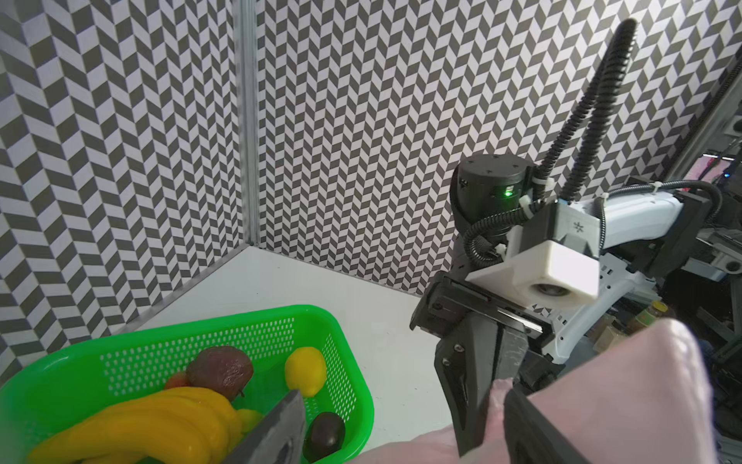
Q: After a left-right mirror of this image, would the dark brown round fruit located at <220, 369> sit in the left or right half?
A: Right
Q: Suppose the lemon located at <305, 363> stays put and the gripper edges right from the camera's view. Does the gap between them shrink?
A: No
